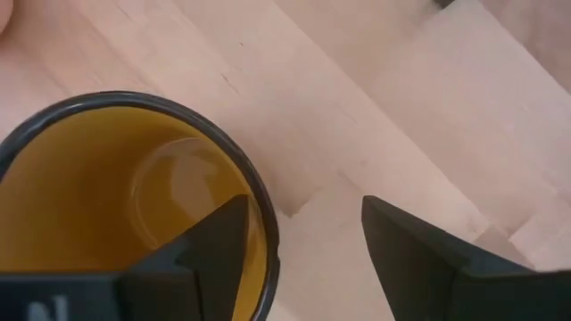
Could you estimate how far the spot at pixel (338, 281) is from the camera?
7.7 in
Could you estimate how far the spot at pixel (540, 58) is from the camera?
7.3 in
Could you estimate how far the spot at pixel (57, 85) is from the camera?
7.5 in
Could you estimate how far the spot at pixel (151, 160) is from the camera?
7.2 in
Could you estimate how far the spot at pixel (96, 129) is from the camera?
4.7 in
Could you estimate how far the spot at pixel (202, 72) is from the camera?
7.4 in
